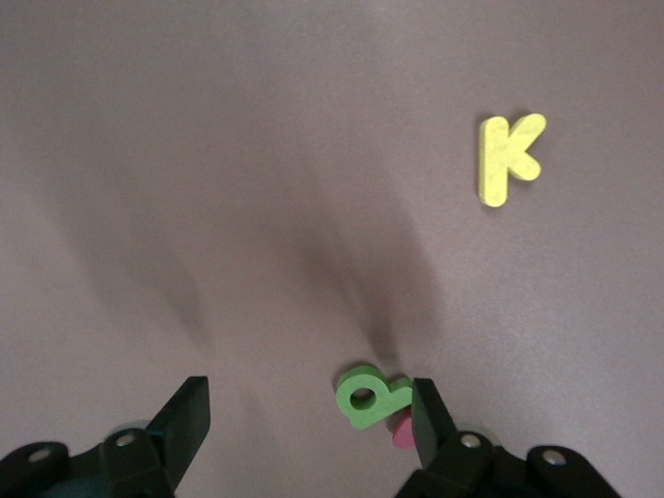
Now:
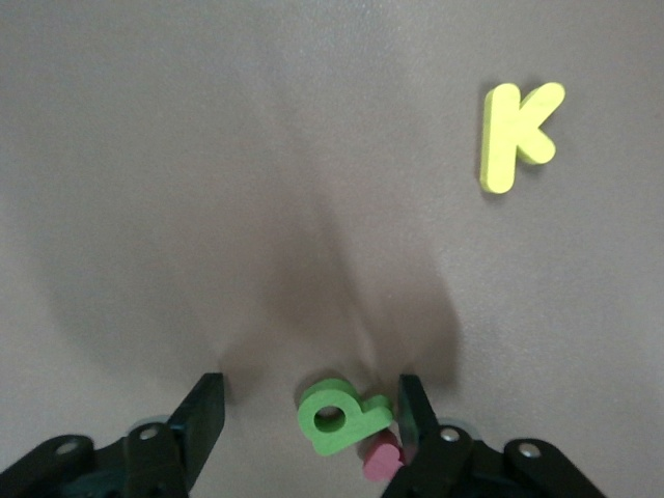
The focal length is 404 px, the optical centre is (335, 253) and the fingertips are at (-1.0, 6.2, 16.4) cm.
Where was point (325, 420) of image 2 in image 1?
[359, 400]
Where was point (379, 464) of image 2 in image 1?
[405, 434]
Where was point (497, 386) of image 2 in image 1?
[503, 366]
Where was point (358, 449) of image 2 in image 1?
[387, 423]
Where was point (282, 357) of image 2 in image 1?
[316, 346]
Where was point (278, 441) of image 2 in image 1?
[319, 418]
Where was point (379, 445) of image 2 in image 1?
[405, 419]
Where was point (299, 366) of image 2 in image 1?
[334, 355]
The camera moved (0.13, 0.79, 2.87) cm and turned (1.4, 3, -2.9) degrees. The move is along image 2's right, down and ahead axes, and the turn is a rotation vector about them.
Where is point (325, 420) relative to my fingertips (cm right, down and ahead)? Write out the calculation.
Same point in image 1: (359, 400)
Lens distortion: small
Corrected for the turn = (359, 400) rotated by (-1.4, -3, 2.9) degrees = (330, 412)
Parallax in y = 412 − 420 = -8 px, too small to triangulate
Depth by eye ≈ 14.8 cm
Right of the camera = (x − centre x) × depth ÷ focal length = (325 − 335) × 14.8 ÷ 404 = -0.4 cm
Down from the camera = (y − centre y) × depth ÷ focal length = (420 − 253) × 14.8 ÷ 404 = 6.1 cm
Offset = (right, down, depth) − fingertips = (-0.4, 6.1, 14.8) − (-1.0, 6.2, 16.4) = (0.6, -0.1, -1.6) cm
If I closed now, would that point be between the fingertips? yes
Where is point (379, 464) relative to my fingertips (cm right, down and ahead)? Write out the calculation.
Same point in image 1: (405, 434)
Lens distortion: small
Corrected for the turn = (405, 434) rotated by (-1.4, -3, 2.9) degrees = (375, 447)
Parallax in y = 447 − 464 = -17 px
Pixels from centre = 447 − 253 = 194 px
Depth = (focal length × move down − pixels from centre × move ahead) ÷ parallax = (404 × 0.79 − 194 × 2.87) ÷ (-17) = (319.16 − 556.78) ÷ (-17) = -237.62 ÷ (-17) = 14.0 cm
Right of the camera = (x − centre x) × depth ÷ focal length = (379 − 335) × 14.0 ÷ 404 = 1.5 cm
Down from the camera = (y − centre y) × depth ÷ focal length = (464 − 253) × 14.0 ÷ 404 = 7.3 cm
Offset = (right, down, depth) − fingertips = (1.5, 7.3, 14.0) − (-1.0, 6.2, 16.4) = (2.5, 1.1, -2.4) cm
If I closed now, would that point be between the fingertips? maybe
